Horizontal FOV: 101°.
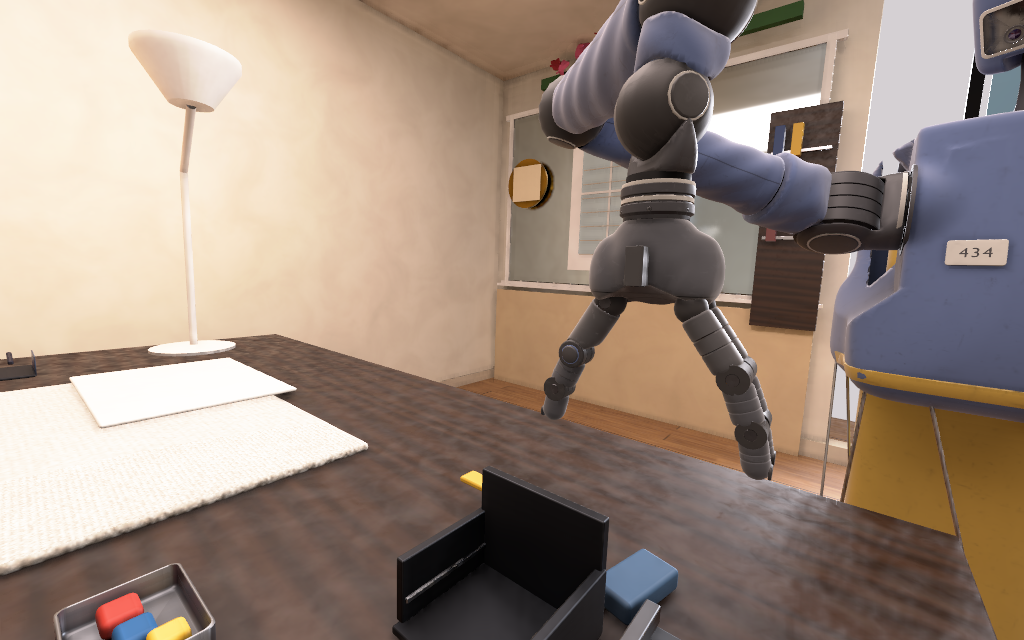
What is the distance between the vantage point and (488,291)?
13.547ft

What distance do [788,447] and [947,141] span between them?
248.3 centimetres

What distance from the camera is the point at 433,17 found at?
3000mm

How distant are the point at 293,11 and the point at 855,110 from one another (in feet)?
10.931

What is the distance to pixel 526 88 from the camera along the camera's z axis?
150.79 inches

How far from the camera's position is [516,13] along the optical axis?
291.8 cm

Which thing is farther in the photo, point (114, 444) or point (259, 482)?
point (114, 444)

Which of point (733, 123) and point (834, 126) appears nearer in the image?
point (834, 126)

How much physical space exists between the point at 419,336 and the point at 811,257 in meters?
2.786

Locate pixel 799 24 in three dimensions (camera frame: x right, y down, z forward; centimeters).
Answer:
(172.9, -177.7, 254.7)

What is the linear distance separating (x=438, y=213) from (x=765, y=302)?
250.6 centimetres

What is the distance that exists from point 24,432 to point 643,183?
1.122 m

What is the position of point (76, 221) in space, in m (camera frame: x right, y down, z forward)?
(-1.985, -0.449, 1.930)

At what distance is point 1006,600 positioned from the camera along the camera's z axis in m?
0.826

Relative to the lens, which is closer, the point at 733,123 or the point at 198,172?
the point at 198,172

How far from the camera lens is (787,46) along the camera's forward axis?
251.4 centimetres

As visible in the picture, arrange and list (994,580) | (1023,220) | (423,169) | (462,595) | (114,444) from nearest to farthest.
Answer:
(462,595) < (1023,220) < (114,444) < (994,580) < (423,169)

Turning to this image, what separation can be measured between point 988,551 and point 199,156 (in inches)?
127.89

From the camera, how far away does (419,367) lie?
3.564m

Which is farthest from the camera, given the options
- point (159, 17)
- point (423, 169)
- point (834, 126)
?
point (423, 169)

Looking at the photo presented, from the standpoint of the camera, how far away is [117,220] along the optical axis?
2035mm

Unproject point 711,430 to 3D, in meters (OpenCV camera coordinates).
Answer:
(1.399, 0.775, 2.969)

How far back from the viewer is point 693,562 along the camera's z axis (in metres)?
0.508
